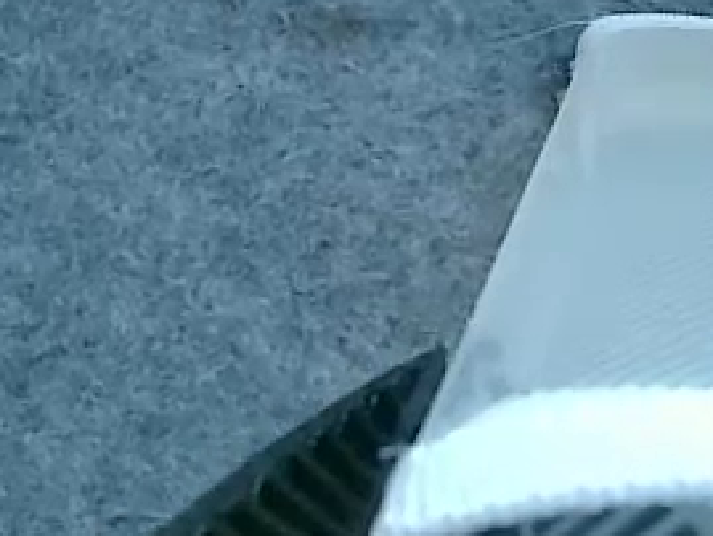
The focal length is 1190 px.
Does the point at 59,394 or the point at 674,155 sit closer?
the point at 674,155

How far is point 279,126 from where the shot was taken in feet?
0.92

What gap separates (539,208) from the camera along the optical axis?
0.25 m

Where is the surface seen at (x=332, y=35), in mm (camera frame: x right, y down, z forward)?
(-6, -54, 281)

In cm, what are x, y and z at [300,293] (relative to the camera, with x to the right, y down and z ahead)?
(-1.3, 0.6, 27.6)

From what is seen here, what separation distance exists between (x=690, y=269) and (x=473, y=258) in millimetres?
51

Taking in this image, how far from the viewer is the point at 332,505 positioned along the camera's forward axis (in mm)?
112

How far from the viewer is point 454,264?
27.2 centimetres

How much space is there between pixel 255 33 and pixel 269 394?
0.276 ft

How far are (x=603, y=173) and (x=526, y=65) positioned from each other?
0.04 metres

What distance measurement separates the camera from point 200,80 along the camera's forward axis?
28.5 centimetres

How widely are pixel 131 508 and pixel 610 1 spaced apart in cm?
15.8

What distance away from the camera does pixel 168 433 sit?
278mm

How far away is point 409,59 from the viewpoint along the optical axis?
278mm

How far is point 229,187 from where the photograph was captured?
0.923ft

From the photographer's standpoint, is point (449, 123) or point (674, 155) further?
point (449, 123)

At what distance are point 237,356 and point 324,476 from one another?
16.3cm

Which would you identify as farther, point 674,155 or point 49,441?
point 49,441

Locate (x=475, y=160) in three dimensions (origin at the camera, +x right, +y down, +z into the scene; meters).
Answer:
(0.027, -0.025, 0.273)

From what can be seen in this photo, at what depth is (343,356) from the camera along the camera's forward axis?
0.897 ft

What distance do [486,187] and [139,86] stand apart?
0.09 metres
